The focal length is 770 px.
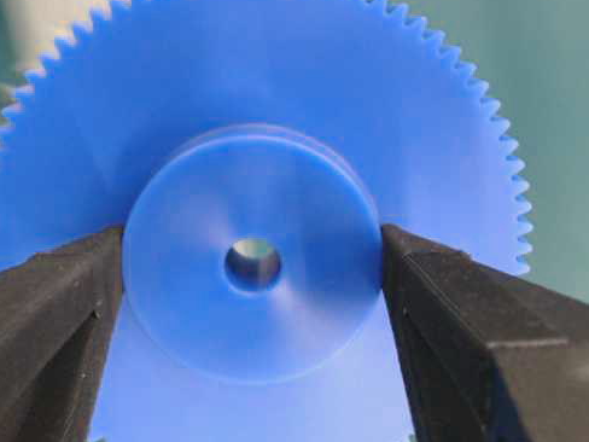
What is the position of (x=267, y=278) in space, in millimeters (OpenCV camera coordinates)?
(-6, 12, 156)

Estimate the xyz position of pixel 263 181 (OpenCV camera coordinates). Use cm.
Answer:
(-0.6, -0.8, 14.8)

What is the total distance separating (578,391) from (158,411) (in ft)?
0.345

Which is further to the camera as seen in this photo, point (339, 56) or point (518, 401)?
point (339, 56)

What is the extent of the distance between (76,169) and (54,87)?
0.017 meters

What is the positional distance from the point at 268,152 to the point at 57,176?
4.7 cm

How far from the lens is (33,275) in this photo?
112mm

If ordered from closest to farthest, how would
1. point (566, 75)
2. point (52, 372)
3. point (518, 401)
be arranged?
point (518, 401), point (52, 372), point (566, 75)

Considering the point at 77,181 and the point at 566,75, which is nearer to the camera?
the point at 77,181

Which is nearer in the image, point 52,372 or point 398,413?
point 52,372

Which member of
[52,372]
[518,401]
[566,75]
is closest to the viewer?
[518,401]

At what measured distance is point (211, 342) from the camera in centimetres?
15.4

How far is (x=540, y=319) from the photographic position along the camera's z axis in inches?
3.62

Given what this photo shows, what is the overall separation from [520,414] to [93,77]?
0.376 feet

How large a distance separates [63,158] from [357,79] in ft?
0.208

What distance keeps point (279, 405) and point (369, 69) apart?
0.238 ft

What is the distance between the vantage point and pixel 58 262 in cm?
12.1

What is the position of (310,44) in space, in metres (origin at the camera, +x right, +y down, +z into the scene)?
(0.003, -0.036, 0.158)

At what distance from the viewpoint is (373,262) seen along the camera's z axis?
152 millimetres

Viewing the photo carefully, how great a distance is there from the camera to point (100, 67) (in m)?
0.157

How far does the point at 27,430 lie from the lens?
0.117 meters

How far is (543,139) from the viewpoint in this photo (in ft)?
0.925

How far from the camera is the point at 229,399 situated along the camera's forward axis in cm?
16.2
